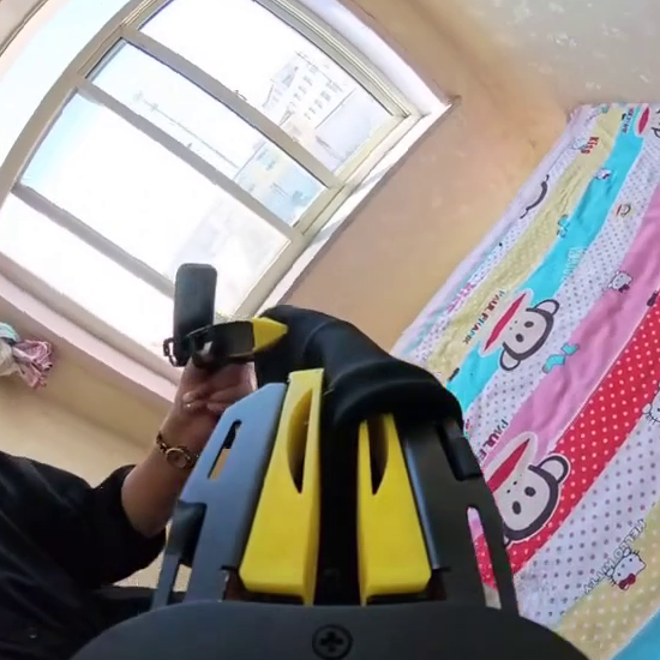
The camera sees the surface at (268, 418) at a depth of 93 mm.
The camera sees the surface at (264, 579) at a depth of 52 mm.
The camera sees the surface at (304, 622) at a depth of 40 mm.
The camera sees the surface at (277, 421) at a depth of 93 mm.
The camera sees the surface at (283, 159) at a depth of 1398 mm.
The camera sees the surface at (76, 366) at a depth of 1164 mm.
